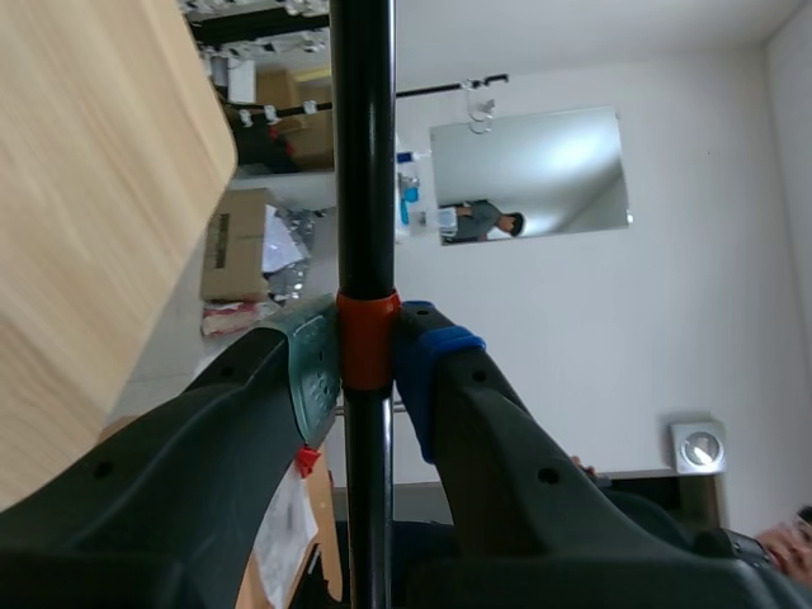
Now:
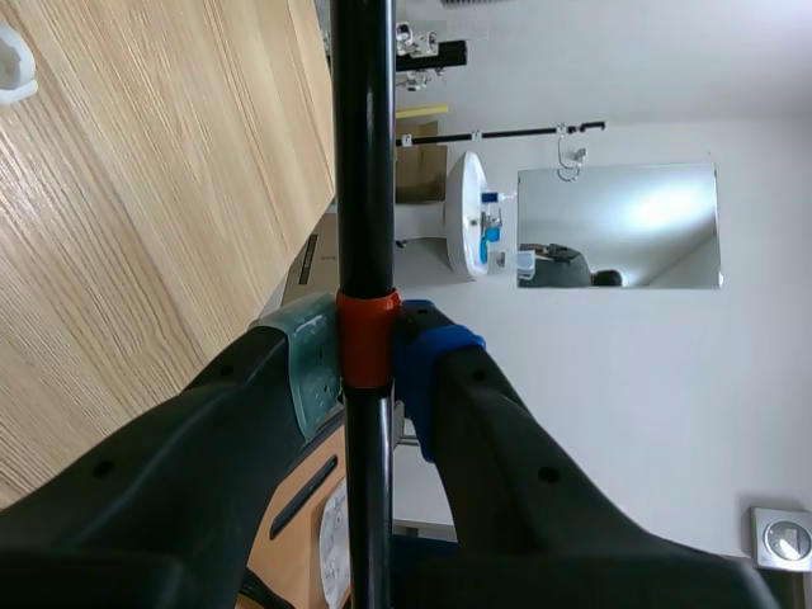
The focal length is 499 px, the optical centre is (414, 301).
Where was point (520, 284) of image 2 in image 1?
[444, 242]
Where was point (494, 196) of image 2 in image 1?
[408, 155]
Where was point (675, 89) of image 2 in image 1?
[574, 34]
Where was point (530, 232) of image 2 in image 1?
[447, 189]
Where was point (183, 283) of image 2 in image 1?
[45, 325]
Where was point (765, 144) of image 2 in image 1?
[660, 83]
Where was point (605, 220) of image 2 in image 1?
[519, 169]
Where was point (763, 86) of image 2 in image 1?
[653, 28]
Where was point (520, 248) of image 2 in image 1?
[440, 205]
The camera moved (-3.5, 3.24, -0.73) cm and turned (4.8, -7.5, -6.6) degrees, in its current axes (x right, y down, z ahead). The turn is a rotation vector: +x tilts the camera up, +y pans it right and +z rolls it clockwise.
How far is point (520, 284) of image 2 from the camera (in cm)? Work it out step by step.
In image 1: (444, 242)
Lens distortion: small
Corrected for the turn = (444, 242) rotated by (-4.8, 7.5, 6.6) degrees = (514, 291)
Shift in y = 291 - 284 = 7 px, too small to triangulate
Depth by eye ~ 253.2 cm
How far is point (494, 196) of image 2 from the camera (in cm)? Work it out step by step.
In image 1: (408, 155)
Lens distortion: small
Corrected for the turn = (408, 155) rotated by (-4.8, 7.5, 6.6) degrees = (487, 202)
Shift in x = 487 - 494 = -7 px, too small to triangulate
Depth by eye ~ 256.1 cm
